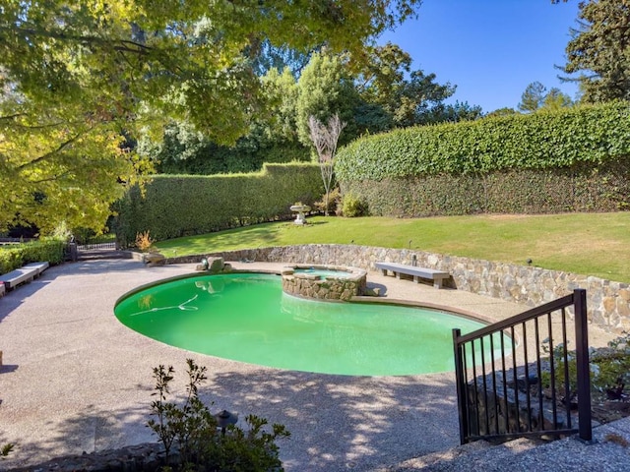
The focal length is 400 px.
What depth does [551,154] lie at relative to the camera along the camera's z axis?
13.2 m

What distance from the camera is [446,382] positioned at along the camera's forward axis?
4.99m

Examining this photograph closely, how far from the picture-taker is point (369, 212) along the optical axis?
19328mm

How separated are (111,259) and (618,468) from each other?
18612 mm

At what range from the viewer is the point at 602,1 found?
15.4m

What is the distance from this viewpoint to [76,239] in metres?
19.3

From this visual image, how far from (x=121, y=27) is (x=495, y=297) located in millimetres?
9224

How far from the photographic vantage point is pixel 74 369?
18.0 feet

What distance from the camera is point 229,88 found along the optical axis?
4.78 m

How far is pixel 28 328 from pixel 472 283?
9.88 metres

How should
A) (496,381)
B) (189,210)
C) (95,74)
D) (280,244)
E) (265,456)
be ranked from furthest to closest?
(189,210), (280,244), (95,74), (496,381), (265,456)

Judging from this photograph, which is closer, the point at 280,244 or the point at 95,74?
the point at 95,74

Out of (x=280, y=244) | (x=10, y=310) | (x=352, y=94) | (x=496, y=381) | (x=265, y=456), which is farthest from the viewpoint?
(x=352, y=94)

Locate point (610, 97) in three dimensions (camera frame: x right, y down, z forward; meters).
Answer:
(13.58, -6.35, 18.27)

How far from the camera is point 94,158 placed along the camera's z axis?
20.2 ft

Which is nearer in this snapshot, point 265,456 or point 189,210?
point 265,456

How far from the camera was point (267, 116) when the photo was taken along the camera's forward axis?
513 cm

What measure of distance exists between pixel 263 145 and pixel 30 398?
24239 mm

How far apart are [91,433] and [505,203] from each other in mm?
14327

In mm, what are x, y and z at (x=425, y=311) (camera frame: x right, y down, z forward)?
(2611, 1775, 9383)

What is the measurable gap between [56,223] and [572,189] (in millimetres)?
14480

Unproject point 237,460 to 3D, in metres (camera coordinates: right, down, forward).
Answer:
(-0.44, 1.28, 2.26)

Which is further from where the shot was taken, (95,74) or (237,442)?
(95,74)
